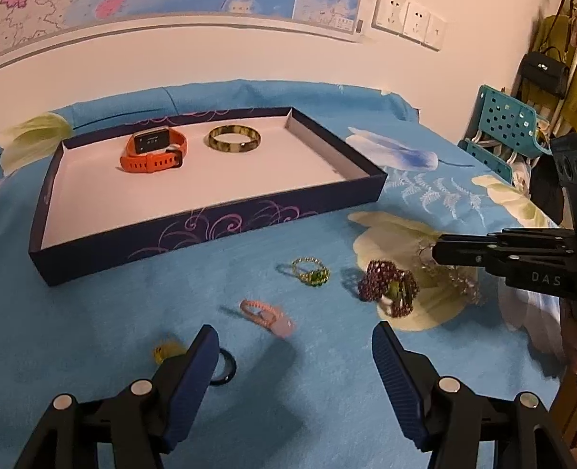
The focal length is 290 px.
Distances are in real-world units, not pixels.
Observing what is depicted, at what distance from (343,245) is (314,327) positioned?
0.08m

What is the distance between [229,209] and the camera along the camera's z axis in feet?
0.64

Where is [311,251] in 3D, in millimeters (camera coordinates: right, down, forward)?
(17, 12, 214)

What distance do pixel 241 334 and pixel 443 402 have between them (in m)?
0.12

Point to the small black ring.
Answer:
(224,370)

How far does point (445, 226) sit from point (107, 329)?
30.0cm

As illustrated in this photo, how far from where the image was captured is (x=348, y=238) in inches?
9.14

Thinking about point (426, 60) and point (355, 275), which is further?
point (426, 60)

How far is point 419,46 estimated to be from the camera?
531mm

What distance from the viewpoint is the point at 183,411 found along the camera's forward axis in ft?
0.23

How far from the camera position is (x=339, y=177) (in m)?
0.30

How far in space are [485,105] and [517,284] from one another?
3.127 feet

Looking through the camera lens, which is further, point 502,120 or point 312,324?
point 502,120

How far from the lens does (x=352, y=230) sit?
24.0cm

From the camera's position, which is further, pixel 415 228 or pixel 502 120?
pixel 502 120

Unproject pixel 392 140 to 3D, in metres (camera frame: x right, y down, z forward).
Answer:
(0.166, -0.153, 0.433)

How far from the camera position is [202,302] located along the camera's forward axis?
16.7 centimetres

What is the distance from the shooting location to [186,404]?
0.07 metres
